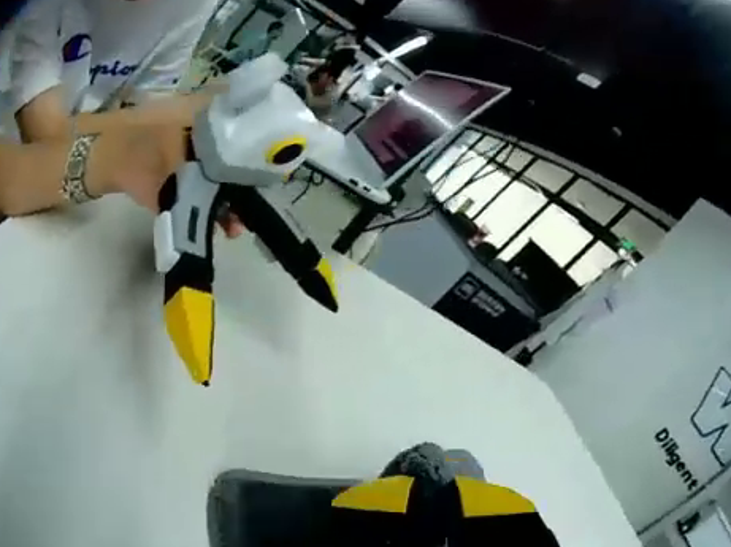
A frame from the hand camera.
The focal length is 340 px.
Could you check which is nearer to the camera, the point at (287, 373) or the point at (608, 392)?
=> The point at (287, 373).
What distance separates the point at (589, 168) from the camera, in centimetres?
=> 369 centimetres.
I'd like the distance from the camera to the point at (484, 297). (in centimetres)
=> 227 centimetres.
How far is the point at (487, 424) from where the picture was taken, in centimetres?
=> 45 centimetres.
